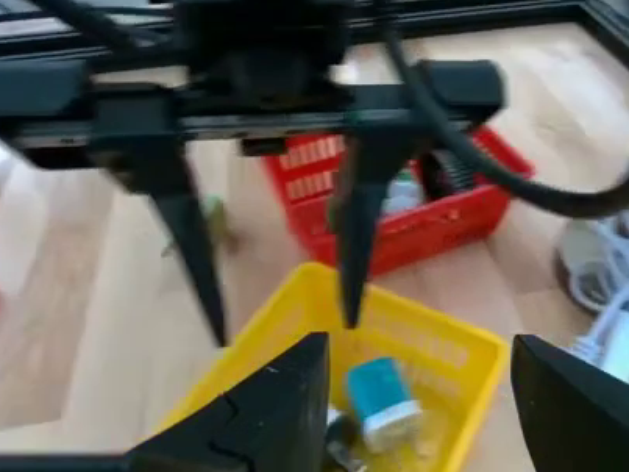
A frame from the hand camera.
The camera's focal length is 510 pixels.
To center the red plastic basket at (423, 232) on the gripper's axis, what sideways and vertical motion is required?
The gripper should go 0.8 in to the right and 1.3 in down.
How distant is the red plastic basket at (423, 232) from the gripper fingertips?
About 8.3 in straight-line.
